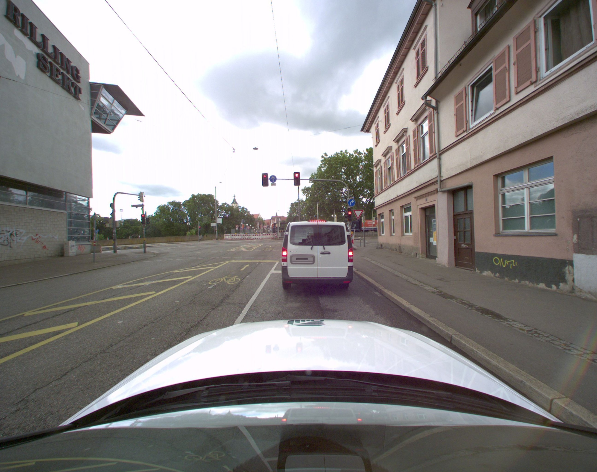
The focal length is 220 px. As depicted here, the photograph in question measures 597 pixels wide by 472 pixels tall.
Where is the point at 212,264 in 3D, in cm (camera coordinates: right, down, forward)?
(-437, 145, 1089)

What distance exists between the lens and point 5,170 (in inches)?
461

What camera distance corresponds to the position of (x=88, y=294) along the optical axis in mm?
5921

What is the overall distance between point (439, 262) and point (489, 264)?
2.50 metres

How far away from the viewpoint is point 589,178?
4.56m

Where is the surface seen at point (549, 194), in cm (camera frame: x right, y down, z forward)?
(600, -97, 543)

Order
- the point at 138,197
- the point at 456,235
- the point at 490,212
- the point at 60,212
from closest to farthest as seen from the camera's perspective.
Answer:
the point at 490,212, the point at 456,235, the point at 60,212, the point at 138,197

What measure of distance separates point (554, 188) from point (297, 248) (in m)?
6.13

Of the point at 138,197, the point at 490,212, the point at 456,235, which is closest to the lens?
the point at 490,212

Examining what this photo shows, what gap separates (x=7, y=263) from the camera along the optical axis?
12.6 m

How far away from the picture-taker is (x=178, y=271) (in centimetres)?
919

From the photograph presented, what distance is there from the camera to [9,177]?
1190 centimetres

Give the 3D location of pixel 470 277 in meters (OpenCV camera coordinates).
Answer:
(5.21, 1.30, 6.94)

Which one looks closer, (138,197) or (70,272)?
(70,272)

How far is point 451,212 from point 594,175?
4521 mm

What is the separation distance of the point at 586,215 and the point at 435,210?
5.24m

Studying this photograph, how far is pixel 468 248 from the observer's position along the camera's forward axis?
327 inches

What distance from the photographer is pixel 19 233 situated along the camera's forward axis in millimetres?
13395

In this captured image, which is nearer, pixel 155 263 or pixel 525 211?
pixel 525 211

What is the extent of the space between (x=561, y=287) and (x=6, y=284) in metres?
16.9

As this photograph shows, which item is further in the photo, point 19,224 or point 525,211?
point 19,224

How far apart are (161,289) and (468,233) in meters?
10.5

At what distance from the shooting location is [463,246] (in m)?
8.56
